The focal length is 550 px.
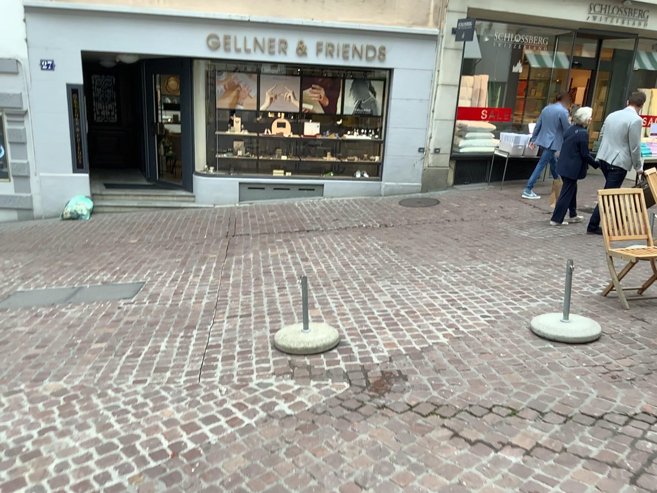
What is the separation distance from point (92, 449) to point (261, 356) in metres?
1.24

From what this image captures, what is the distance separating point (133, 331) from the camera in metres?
4.22

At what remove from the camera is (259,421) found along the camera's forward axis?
283 centimetres

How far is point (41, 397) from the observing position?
3.17 metres

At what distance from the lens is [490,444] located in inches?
101

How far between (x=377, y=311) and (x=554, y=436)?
1925 millimetres

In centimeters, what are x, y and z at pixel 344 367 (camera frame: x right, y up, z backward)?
(13, -75, -342)

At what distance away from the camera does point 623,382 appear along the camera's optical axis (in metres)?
3.11

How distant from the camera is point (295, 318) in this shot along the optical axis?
14.0 feet

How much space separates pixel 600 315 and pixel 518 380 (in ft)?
4.58

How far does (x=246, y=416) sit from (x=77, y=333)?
202 centimetres

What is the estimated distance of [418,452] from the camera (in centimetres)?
251

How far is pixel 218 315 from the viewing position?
4.44 meters

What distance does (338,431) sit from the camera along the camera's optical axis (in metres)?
2.70

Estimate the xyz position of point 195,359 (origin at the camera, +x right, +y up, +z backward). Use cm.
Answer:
(-85, -75, -363)

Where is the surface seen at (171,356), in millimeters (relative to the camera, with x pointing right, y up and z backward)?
(-1016, -740, -3684)

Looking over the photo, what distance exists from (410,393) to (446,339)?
83cm

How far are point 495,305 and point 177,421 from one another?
106 inches
